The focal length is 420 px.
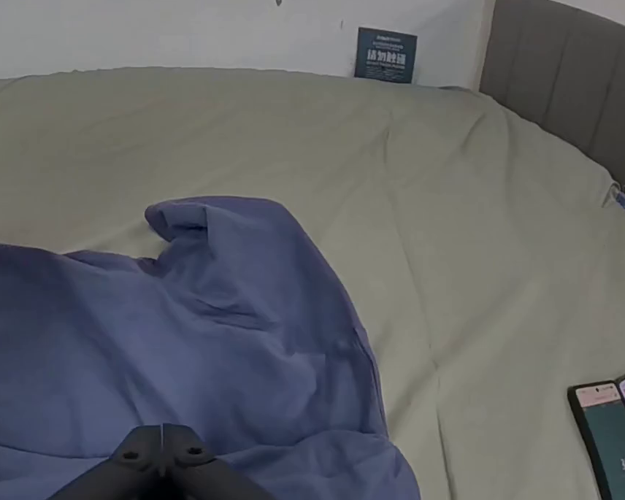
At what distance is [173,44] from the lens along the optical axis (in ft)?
3.189

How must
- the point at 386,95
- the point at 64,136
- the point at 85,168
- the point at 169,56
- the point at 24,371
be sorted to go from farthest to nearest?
1. the point at 169,56
2. the point at 386,95
3. the point at 64,136
4. the point at 85,168
5. the point at 24,371

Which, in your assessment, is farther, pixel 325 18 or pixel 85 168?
pixel 325 18

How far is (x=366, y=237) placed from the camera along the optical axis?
0.436m

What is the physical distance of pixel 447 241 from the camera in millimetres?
457

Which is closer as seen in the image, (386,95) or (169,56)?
(386,95)

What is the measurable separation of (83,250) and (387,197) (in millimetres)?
349

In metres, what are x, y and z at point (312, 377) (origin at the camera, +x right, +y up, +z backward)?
(0.003, -0.084, -0.272)

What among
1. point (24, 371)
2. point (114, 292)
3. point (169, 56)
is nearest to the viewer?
point (24, 371)

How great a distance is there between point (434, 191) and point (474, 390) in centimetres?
28.8

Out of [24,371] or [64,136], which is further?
[64,136]

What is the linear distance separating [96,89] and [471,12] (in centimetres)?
103.8

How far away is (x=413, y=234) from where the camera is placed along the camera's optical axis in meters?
0.455

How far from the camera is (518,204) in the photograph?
552 mm

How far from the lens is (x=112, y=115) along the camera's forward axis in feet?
1.993

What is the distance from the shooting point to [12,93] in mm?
685

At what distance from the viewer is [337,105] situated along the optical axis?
30.10 inches

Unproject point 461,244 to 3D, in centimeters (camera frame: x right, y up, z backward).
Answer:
(16.8, 0.7, -45.7)

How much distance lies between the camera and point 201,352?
267 mm

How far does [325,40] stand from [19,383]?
3.555 ft

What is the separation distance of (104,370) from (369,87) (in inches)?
33.40

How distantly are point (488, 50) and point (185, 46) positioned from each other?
82.3 centimetres

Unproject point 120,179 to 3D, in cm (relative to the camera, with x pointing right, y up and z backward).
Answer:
(-22.1, 8.6, -44.5)
